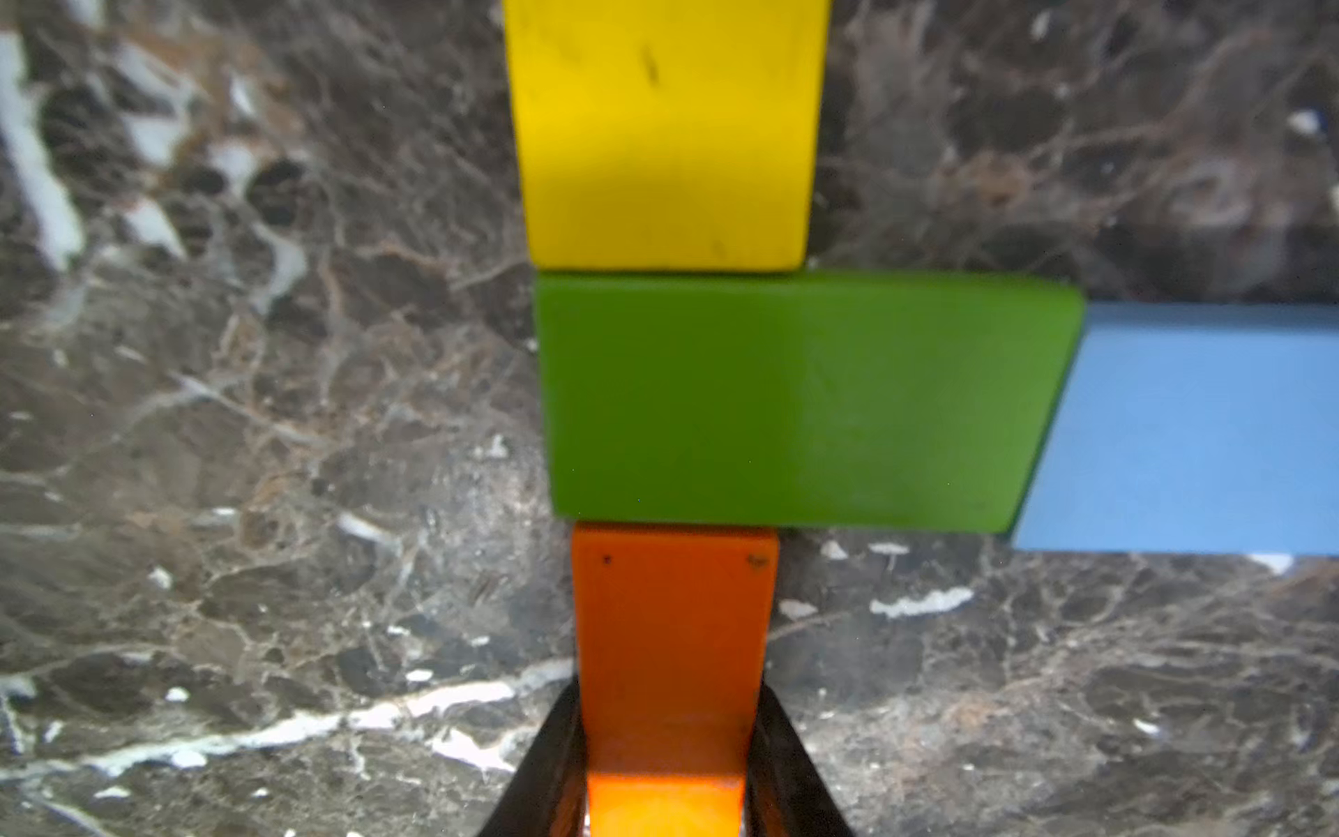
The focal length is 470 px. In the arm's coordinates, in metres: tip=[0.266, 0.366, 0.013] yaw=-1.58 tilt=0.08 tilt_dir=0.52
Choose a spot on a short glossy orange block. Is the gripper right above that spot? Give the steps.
Short glossy orange block: at (673, 616)
Going straight down, the gripper lands at: (666, 695)
Offset right in the picture ≈ 0.002 m
Offset up in the picture ≈ 0.033 m
Picture right, in the arm's axes = (cos(yaw), sin(yaw)) = (cos(-1.58), sin(-1.58)) = (-0.009, -1.000)
Picture up, in the arm's axes = (-sin(yaw), cos(yaw)) = (1.000, -0.009)
Move = offset right × picture right + offset up × picture up = 0.002 × (-0.009, -1.000) + 0.033 × (1.000, -0.009) = (0.033, -0.002) m
Goal = tip + move = (0.266, 0.366) + (0.033, -0.002) = (0.299, 0.364) m
Length of the move = √(0.033² + (-0.002)²) = 0.033 m
Lined up (within 0.02 m)? 0.033 ≥ 0.02, so no
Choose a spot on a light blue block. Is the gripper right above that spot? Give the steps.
Light blue block: at (1188, 428)
Going straight down, the gripper lands at: (666, 695)
Offset right in the picture ≈ 0.061 m
Offset up in the picture ≈ 0.063 m
Picture right, in the arm's axes = (cos(yaw), sin(yaw)) = (cos(-1.58), sin(-1.58)) = (-0.009, -1.000)
Picture up, in the arm's axes = (-sin(yaw), cos(yaw)) = (1.000, -0.009)
Move = offset right × picture right + offset up × picture up = 0.061 × (-0.009, -1.000) + 0.063 × (1.000, -0.009) = (0.062, -0.062) m
Goal = tip + move = (0.266, 0.366) + (0.062, -0.062) = (0.328, 0.304) m
Length of the move = √(0.062² + (-0.062)²) = 0.088 m
Lined up (within 0.02 m)? 0.088 ≥ 0.02, so no
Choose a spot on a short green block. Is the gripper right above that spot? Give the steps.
Short green block: at (796, 397)
Going straight down, the gripper lands at: (666, 695)
Offset right in the picture ≈ 0.015 m
Offset up in the picture ≈ 0.065 m
Picture right, in the arm's axes = (cos(yaw), sin(yaw)) = (cos(-1.58), sin(-1.58)) = (-0.009, -1.000)
Picture up, in the arm's axes = (-sin(yaw), cos(yaw)) = (1.000, -0.009)
Move = offset right × picture right + offset up × picture up = 0.015 × (-0.009, -1.000) + 0.065 × (1.000, -0.009) = (0.065, -0.016) m
Goal = tip + move = (0.266, 0.366) + (0.065, -0.016) = (0.331, 0.350) m
Length of the move = √(0.065² + (-0.016)²) = 0.067 m
Lined up (within 0.02 m)? 0.067 ≥ 0.02, so no
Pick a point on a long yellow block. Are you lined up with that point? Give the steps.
Long yellow block: at (663, 130)
Going straight down, the gripper lands at: (666, 695)
Offset right in the picture ≈ 0.000 m
Offset up in the picture ≈ 0.090 m
Picture right, in the arm's axes = (cos(yaw), sin(yaw)) = (cos(-1.58), sin(-1.58)) = (-0.009, -1.000)
Picture up, in the arm's axes = (-sin(yaw), cos(yaw)) = (1.000, -0.009)
Move = offset right × picture right + offset up × picture up = 0.000 × (-0.009, -1.000) + 0.090 × (1.000, -0.009) = (0.090, -0.001) m
Goal = tip + move = (0.266, 0.366) + (0.090, -0.001) = (0.356, 0.365) m
Length of the move = √(0.090² + (-0.001)²) = 0.090 m
Lined up (within 0.02 m)? 0.090 ≥ 0.02, so no
